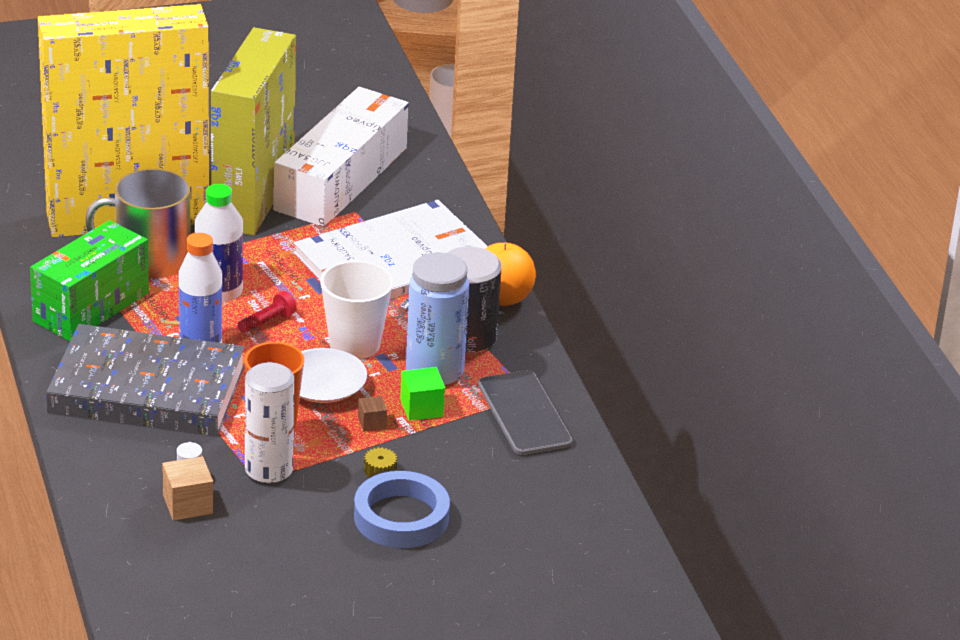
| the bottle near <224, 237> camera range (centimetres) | 345 |
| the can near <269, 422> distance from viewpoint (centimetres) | 317 |
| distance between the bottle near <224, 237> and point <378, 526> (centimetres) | 49 |
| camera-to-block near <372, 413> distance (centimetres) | 330 |
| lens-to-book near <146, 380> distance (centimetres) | 332 |
